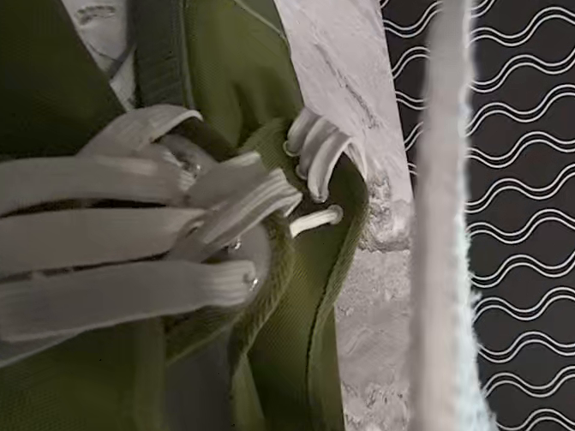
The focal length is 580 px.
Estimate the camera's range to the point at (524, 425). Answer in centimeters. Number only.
60.2
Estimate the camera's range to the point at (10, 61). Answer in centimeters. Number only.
17.0
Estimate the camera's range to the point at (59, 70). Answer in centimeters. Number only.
17.8
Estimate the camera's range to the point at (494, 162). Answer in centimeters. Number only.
61.3
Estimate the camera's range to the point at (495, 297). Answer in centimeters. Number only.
61.4
